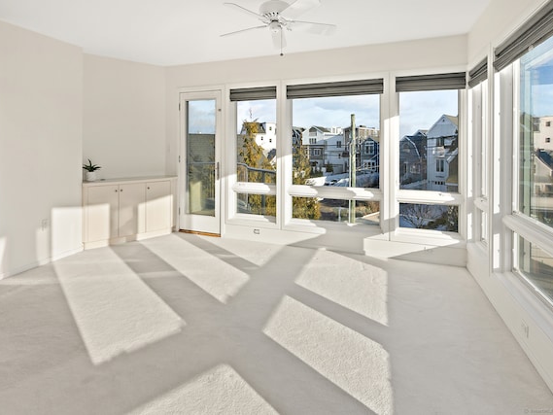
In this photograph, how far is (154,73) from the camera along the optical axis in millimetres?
5953

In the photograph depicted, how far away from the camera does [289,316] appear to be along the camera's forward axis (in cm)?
304

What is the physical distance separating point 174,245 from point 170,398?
3.44 meters

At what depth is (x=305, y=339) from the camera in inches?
105

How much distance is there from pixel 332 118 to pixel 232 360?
366 cm

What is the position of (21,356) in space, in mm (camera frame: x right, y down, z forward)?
(-1545, 902, 2401)

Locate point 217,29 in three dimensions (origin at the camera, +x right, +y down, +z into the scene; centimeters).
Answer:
(-63, -189, 424)

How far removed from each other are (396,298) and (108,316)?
234 cm

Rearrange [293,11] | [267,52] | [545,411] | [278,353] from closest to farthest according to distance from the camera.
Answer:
[545,411] → [278,353] → [293,11] → [267,52]

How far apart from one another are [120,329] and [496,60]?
11.6 ft

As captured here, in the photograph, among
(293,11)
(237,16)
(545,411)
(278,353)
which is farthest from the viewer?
(237,16)

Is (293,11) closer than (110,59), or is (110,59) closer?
(293,11)

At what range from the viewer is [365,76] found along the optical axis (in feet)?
15.9

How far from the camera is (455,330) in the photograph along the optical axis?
2.81 metres

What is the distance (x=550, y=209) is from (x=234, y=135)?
4188mm

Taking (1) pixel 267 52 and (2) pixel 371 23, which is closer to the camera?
(2) pixel 371 23

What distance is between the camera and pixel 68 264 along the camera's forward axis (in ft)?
14.3

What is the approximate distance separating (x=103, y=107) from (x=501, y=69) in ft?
15.6

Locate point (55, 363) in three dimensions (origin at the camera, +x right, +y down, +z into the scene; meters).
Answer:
(-1.29, 0.91, 2.32)

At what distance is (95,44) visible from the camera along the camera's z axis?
187 inches

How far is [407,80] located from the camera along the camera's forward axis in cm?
466

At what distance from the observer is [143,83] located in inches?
230
